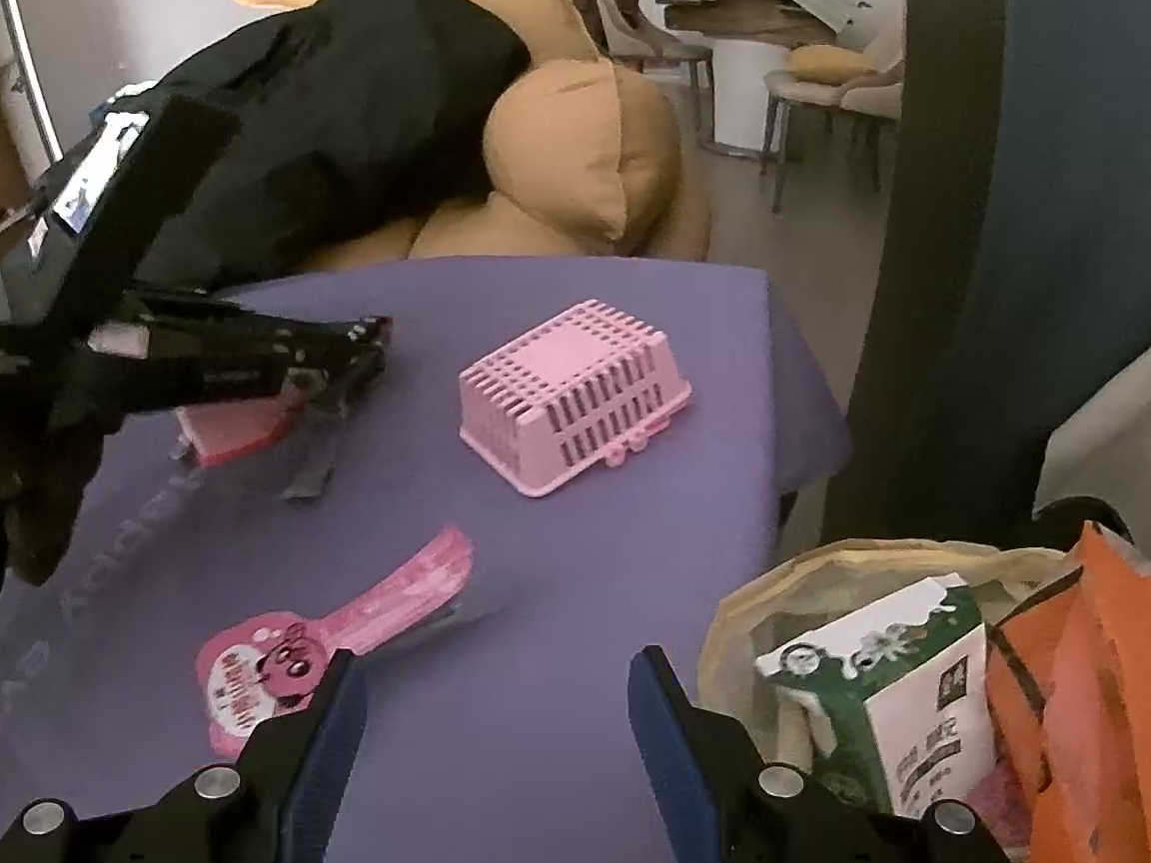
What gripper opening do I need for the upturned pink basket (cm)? 8.6 cm
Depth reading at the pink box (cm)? 27.7 cm
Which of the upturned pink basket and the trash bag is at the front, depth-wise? the trash bag
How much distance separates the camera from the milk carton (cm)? 12.9 cm
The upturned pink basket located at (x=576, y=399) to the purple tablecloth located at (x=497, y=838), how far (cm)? 14.6 cm
